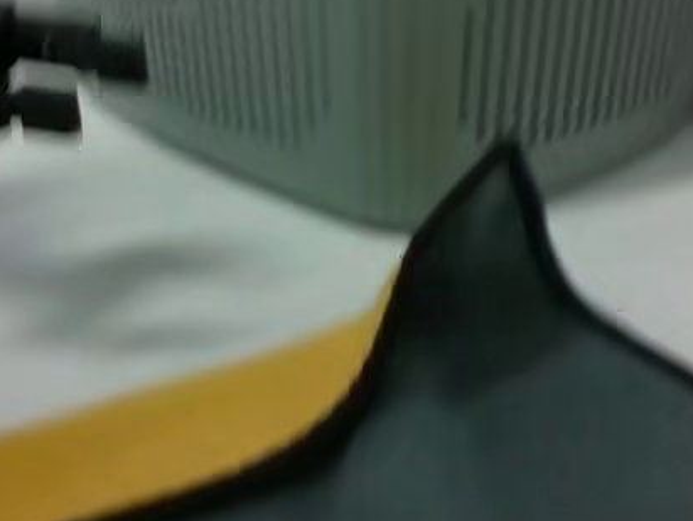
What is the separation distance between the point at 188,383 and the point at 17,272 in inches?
5.25

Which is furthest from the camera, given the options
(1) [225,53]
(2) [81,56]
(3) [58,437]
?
(1) [225,53]

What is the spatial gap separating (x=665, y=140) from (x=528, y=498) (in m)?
0.323

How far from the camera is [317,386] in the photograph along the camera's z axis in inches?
13.59

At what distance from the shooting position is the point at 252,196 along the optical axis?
521 mm

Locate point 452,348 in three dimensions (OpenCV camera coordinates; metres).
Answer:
(0.038, 0.031, 0.366)

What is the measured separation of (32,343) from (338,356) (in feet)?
0.394

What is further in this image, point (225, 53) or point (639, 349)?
point (225, 53)

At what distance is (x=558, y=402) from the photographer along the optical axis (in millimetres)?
338

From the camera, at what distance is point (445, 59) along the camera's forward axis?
42.7 cm

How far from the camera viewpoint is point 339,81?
0.439 metres

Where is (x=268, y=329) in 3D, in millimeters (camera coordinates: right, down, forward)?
(-30, 27, 396)

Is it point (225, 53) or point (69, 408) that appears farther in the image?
point (225, 53)

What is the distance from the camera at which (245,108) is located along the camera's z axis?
1.627ft

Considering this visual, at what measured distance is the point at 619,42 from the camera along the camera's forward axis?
49.0cm

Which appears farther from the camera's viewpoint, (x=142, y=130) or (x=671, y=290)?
(x=142, y=130)

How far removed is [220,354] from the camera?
0.379 meters

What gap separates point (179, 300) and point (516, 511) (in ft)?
0.589

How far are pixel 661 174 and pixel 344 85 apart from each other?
192 millimetres

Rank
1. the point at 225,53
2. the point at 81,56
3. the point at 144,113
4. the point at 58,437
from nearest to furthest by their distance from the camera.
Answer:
1. the point at 58,437
2. the point at 81,56
3. the point at 225,53
4. the point at 144,113

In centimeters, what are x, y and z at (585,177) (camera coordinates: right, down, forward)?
(11.9, -4.1, 51.9)

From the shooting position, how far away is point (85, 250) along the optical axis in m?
0.462

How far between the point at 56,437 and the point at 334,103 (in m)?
0.197
